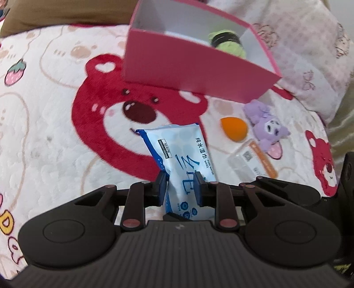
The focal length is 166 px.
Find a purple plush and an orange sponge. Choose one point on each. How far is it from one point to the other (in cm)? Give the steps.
Purple plush: at (267, 126), depth ≈ 29.6 cm
Orange sponge: at (234, 128), depth ≈ 27.3 cm
Offset across the image ≈ 8.3 cm
Depth offset = 29.6 − 27.3 = 2.3 cm
Straight-line distance = √(offset across the image² + depth offset²) = √(8.3² + 2.3²) = 8.6 cm
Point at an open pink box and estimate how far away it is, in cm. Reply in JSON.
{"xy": [188, 66], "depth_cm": 24.1}
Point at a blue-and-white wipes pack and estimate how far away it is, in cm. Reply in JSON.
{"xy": [184, 150], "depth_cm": 16.2}
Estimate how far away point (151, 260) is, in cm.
4.2
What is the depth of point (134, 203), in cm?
7.6
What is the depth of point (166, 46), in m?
0.203
